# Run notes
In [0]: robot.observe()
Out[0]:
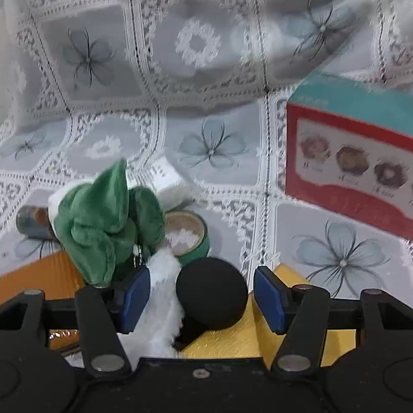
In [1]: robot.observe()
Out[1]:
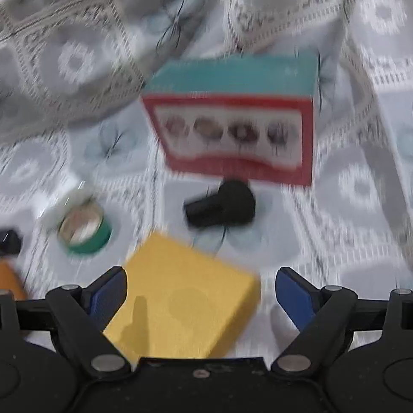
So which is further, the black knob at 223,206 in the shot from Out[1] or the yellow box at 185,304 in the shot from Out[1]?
black knob
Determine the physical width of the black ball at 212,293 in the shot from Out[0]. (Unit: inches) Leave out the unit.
1.5
